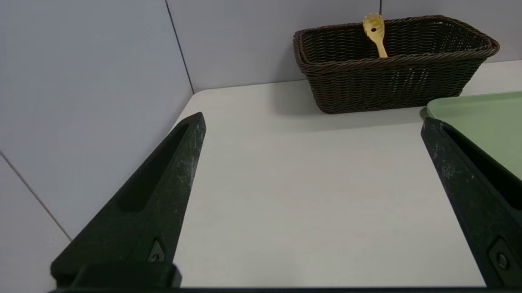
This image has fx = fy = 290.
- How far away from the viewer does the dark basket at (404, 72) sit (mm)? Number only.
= 425
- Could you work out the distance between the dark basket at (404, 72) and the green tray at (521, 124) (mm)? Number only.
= 176
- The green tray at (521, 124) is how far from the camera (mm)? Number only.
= 406
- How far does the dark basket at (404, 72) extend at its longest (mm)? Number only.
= 267
